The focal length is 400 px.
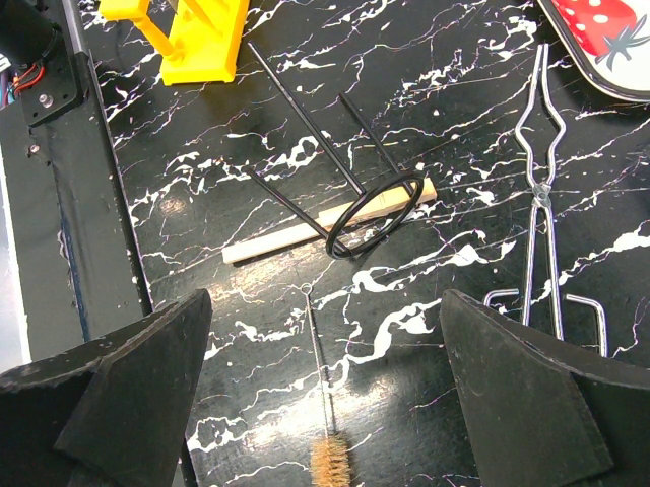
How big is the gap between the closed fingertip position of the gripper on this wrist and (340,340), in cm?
15.8

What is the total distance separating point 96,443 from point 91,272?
340mm

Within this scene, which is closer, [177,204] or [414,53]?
[414,53]

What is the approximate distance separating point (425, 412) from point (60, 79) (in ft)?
1.62

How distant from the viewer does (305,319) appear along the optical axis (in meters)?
0.31

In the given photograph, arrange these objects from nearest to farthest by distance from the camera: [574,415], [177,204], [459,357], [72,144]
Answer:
[574,415] < [459,357] < [177,204] < [72,144]

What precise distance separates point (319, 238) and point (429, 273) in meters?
0.09

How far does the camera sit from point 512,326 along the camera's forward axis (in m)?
0.10

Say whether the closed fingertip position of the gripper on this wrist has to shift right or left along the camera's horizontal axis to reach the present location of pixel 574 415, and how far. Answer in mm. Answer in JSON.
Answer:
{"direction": "right", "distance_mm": 44}

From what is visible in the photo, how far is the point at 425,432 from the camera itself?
0.883 feet

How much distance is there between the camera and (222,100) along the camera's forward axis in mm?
381

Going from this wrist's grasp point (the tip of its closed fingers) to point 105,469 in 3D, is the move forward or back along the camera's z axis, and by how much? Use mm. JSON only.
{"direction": "back", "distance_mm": 70}

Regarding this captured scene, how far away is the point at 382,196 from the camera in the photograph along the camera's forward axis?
303 millimetres

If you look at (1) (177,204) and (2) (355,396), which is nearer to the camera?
(2) (355,396)

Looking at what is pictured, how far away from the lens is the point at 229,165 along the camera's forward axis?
14.22 inches

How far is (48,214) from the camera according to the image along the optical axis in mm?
396

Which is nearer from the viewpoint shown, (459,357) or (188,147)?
(459,357)

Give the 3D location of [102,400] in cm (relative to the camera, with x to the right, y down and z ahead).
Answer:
(-4.5, 3.0, 7.8)

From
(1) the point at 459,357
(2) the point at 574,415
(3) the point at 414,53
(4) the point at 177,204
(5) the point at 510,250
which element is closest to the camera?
(2) the point at 574,415

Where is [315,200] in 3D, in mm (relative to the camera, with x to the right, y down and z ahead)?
(-11, -40, 331)

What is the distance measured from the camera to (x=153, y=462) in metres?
0.10

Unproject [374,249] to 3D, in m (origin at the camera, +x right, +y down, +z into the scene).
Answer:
(0.035, 0.001, 0.309)

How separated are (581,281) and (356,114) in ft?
0.69

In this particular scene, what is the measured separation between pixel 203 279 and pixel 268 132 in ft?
0.47

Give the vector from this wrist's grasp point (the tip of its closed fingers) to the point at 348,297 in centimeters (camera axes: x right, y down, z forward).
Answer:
(1.7, 1.9, 15.6)

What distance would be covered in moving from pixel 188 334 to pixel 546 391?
0.10 m

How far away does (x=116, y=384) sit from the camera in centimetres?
8.3
